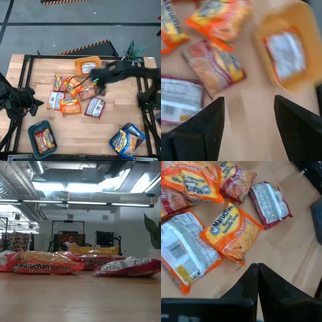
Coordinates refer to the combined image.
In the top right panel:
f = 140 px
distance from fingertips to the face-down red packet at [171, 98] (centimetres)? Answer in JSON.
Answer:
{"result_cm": 25.7}
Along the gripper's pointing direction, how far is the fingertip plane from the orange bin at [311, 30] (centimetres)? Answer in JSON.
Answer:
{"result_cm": 29.3}
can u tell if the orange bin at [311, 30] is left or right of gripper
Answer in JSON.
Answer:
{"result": "right"}
